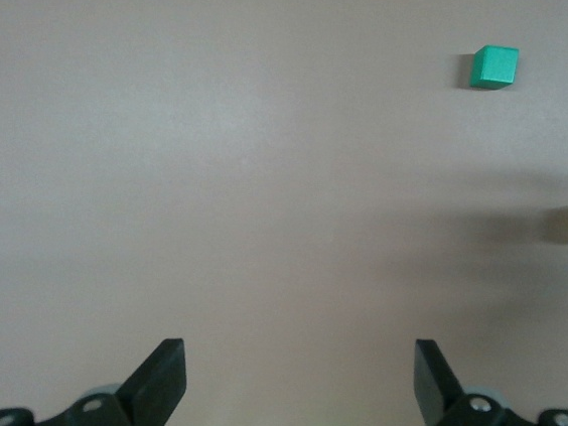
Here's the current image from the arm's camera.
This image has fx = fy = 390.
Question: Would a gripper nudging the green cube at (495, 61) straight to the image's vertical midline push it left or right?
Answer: left

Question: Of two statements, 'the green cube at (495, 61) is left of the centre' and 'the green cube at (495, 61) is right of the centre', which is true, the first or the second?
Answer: the second

